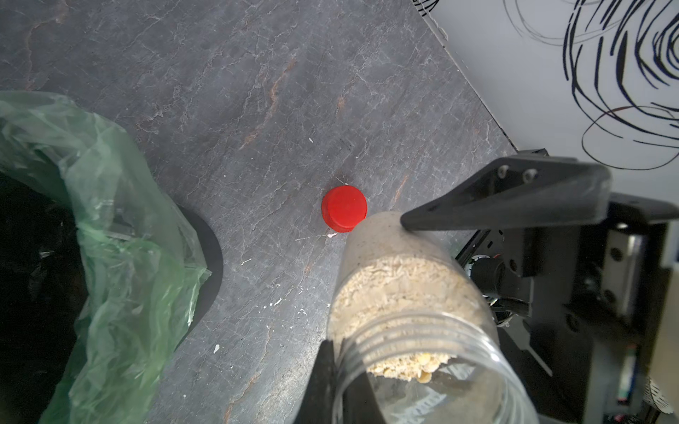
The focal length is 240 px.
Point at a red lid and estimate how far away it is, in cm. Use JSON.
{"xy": [345, 205], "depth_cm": 36.7}
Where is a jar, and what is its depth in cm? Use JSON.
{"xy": [411, 325], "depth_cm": 9.1}
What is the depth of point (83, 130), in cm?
11.1
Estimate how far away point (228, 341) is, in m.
0.335
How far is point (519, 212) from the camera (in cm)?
10.1
